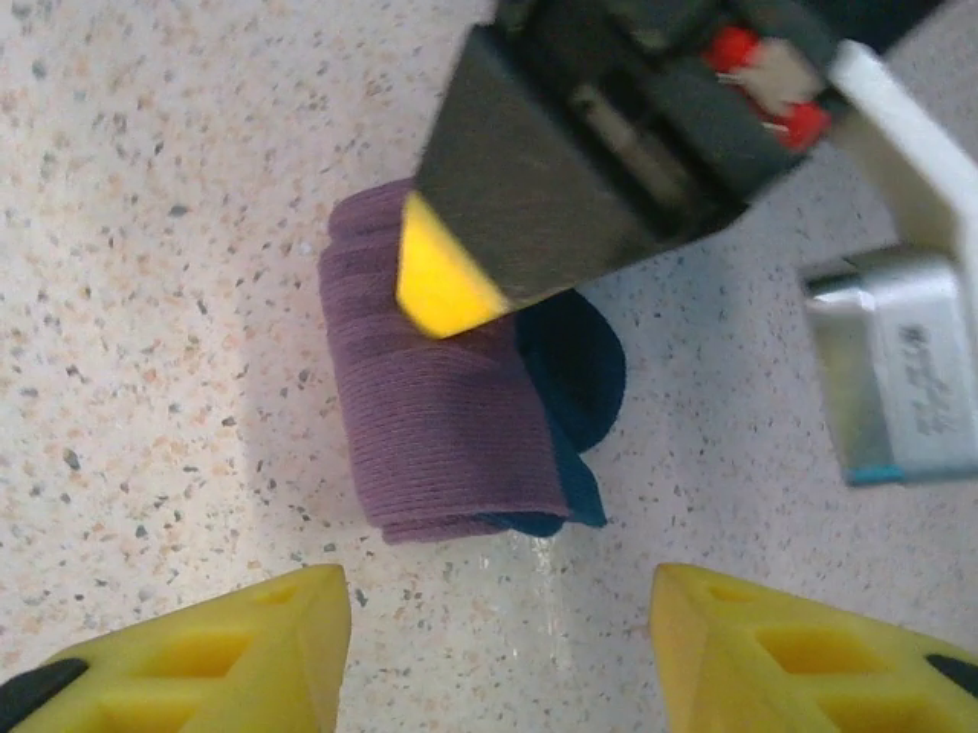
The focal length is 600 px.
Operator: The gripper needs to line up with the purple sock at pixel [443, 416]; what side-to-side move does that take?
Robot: 0.5in to the left.
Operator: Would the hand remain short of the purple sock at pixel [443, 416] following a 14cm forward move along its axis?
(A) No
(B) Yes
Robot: A
